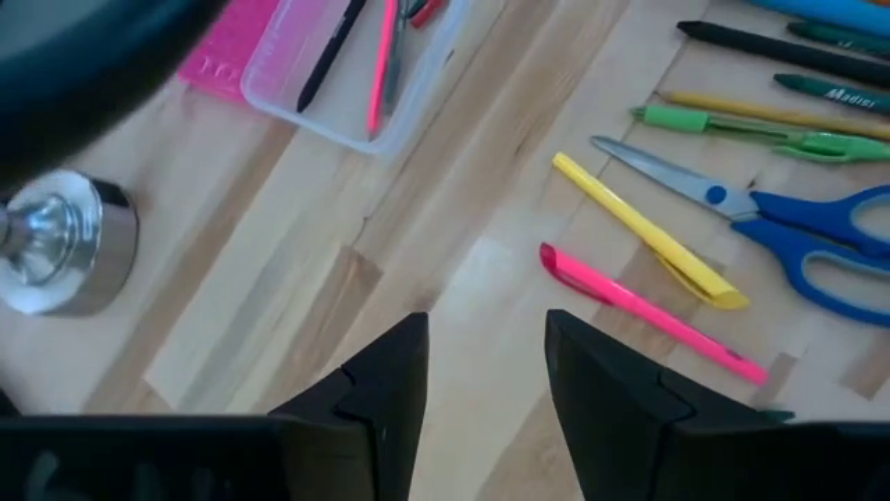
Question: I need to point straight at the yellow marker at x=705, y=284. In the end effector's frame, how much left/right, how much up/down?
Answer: Right: 0.132 m and down: 0.045 m

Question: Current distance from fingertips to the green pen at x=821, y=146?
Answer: 0.249 m

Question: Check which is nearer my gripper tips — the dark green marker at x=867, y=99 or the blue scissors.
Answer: The blue scissors

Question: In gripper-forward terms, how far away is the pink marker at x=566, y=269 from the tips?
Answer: 0.157 m

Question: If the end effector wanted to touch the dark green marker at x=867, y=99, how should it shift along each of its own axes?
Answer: Right: 0.218 m, up: 0.052 m and forward: 0.162 m

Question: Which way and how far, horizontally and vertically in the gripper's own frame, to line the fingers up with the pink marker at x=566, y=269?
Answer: Right: 0.061 m and down: 0.046 m

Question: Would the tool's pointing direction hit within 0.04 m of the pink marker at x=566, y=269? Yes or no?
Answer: No

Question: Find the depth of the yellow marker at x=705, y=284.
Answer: 0.248 m

